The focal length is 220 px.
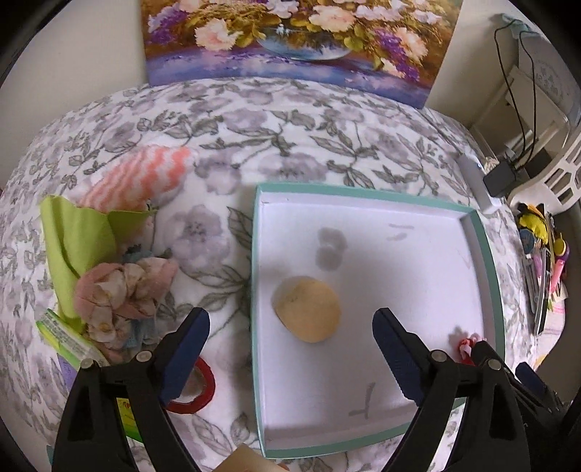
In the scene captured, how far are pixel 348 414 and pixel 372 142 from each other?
0.327m

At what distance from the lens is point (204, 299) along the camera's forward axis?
0.579 feet

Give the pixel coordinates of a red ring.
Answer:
(197,392)

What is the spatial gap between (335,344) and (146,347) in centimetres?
16.3

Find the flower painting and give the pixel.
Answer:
[290,36]

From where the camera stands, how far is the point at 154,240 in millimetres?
190

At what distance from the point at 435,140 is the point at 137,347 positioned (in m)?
0.525

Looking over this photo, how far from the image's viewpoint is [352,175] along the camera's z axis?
0.808 feet

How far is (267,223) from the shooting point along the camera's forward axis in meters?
0.207

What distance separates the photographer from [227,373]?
15.6 cm

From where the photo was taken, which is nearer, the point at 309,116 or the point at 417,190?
the point at 417,190

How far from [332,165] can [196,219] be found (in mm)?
165

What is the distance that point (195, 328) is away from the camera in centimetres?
9.2

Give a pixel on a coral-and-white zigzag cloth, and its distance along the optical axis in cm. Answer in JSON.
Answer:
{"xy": [145, 178], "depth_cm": 12.5}

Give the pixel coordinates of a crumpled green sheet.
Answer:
[72, 236]

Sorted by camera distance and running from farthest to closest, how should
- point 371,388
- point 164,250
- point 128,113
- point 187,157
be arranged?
point 128,113 → point 164,250 → point 371,388 → point 187,157

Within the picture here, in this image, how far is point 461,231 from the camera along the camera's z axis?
0.783ft

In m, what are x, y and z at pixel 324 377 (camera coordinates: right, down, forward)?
(0.029, 0.106, 0.161)

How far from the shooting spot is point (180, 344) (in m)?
0.077

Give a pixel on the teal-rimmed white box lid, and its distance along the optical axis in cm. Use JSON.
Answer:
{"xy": [254, 291], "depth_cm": 15.5}

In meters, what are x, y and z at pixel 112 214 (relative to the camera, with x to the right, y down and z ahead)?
(-0.115, -0.023, 0.111)

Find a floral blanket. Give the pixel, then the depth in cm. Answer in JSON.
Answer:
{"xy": [283, 120], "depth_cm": 26.1}
